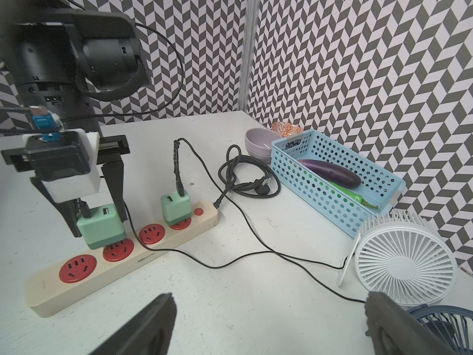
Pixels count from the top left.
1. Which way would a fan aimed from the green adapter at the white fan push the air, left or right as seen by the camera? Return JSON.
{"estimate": "right"}
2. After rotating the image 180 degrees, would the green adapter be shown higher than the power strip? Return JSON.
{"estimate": "no"}
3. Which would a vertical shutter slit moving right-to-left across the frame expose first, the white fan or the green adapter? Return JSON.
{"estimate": "the white fan"}
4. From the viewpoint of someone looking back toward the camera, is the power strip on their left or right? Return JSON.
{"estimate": "right"}
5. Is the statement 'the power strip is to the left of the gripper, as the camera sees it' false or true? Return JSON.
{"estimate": "true"}
